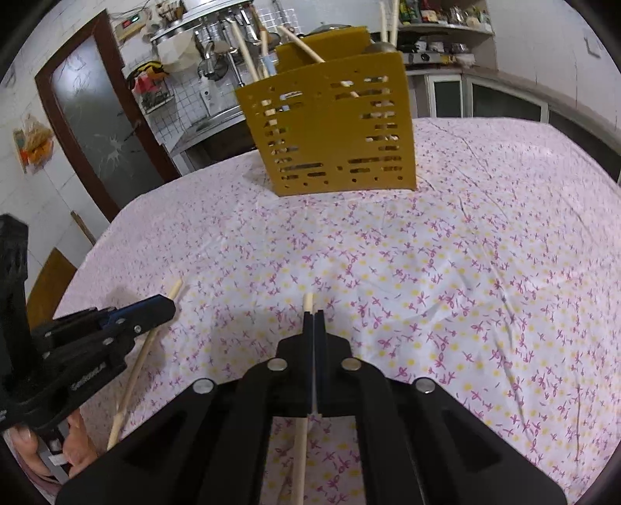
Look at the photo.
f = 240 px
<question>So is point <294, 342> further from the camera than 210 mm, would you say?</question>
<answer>no</answer>
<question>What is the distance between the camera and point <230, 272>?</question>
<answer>approx. 195 mm</answer>
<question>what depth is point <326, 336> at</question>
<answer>approx. 98 mm</answer>
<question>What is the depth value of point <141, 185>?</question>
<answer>approx. 1206 mm</answer>
